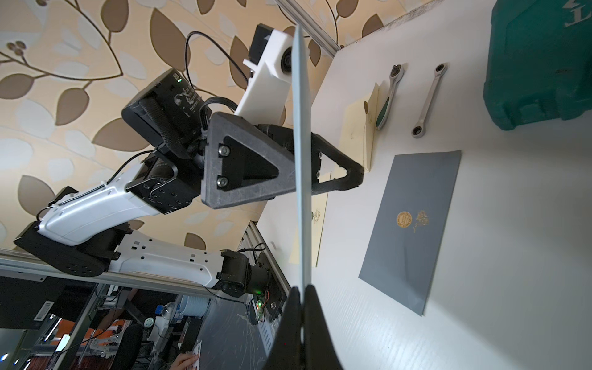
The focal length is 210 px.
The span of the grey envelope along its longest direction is 217 mm.
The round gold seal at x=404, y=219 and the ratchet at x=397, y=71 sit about 315 mm from each other.
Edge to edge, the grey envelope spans 103 mm.
